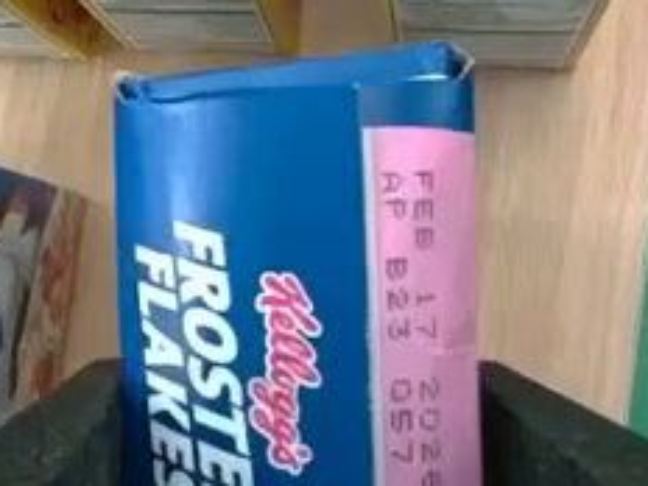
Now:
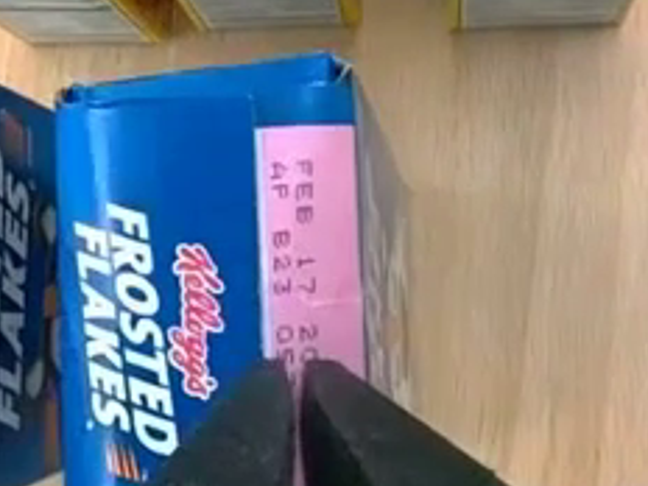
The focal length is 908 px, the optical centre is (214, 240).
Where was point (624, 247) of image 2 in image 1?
[562, 309]
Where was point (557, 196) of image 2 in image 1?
[494, 251]
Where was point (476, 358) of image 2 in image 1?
hidden
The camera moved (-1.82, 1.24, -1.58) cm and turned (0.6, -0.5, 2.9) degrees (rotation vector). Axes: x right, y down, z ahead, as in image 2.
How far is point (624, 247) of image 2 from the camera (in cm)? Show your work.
In image 1: (562, 309)
Lens distortion: small
Corrected for the turn = (562, 309) rotated by (-0.6, 0.5, -2.9) degrees = (575, 301)
Disparity in y = 301 - 247 = 54 px
Pixels from centre = 301 - 240 = 61 px
Depth = (focal length * move down - pixels from centre * move ahead) / disparity = (908 * 1.24 - 61 * (-1.58)) / 54 = (1125.92 - (-96.38)) / 54 = 1222.3 / 54 = 22.6 cm
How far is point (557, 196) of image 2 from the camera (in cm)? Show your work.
In image 1: (494, 251)
Lens distortion: small
Corrected for the turn = (494, 251) rotated by (-0.6, 0.5, -2.9) degrees = (503, 246)
Disparity in x = 503 - 557 = -54 px
Pixels from centre = 503 - 214 = 289 px
Depth = (focal length * move right - pixels from centre * move ahead) / disparity = (908 * (-1.82) - 289 * (-1.58)) / (-54) = (-1652.56 - (-456.62)) / (-54) = -1195.94 / (-54) = 22.1 cm
